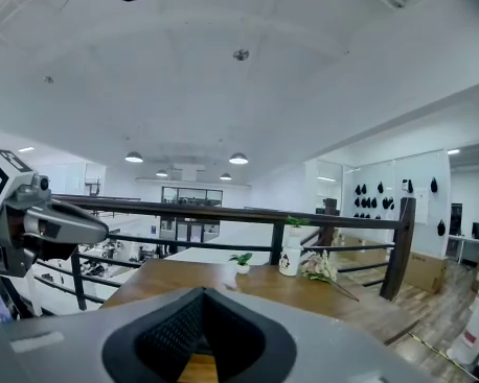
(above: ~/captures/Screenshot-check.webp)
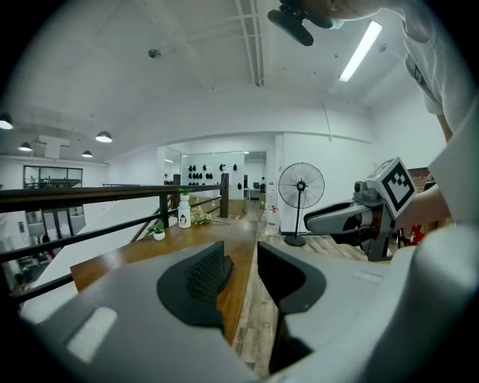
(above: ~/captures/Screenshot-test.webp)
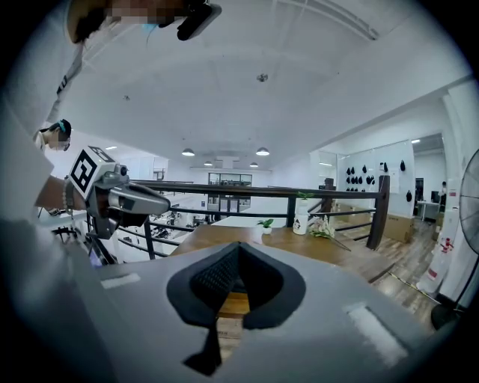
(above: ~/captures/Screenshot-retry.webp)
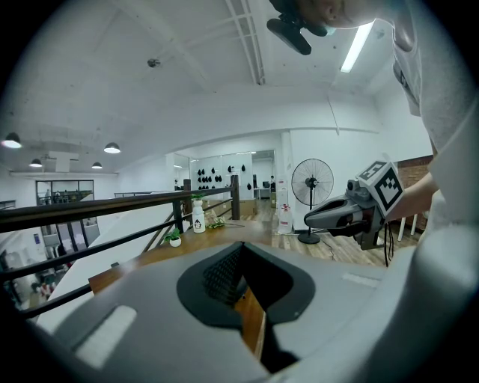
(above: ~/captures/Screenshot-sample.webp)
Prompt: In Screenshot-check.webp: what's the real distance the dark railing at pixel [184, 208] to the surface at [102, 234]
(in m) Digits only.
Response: 0.73

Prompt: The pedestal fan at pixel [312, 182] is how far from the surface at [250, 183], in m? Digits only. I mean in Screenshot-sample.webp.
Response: 2.52

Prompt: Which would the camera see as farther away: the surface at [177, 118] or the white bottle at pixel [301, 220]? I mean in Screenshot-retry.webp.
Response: surface at [177, 118]

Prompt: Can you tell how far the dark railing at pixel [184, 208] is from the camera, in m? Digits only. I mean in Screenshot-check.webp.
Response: 0.85

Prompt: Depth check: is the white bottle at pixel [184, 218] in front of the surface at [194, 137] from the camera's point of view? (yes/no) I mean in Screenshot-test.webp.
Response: yes

